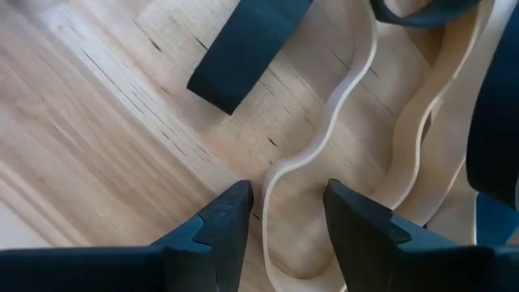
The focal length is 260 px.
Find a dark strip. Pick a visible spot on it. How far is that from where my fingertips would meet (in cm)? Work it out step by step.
Where the fingertips would meet: pixel (290, 191), depth ≈ 10.9 cm
Dark strip: pixel (262, 23), depth ≈ 8.4 cm
Forward = object depth - fingertip depth = 8.4 - 10.9 = -2.5 cm
Right of the fingertips ≈ -1.1 cm
Down from the fingertips ≈ -5.8 cm
Total distance = √(forward² + right² + down²) = √((-2.5)² + (-1.1)² + (-5.8)²) = 6.4 cm
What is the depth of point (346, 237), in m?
0.082
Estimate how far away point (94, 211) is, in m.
0.100
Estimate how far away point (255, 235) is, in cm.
10.9
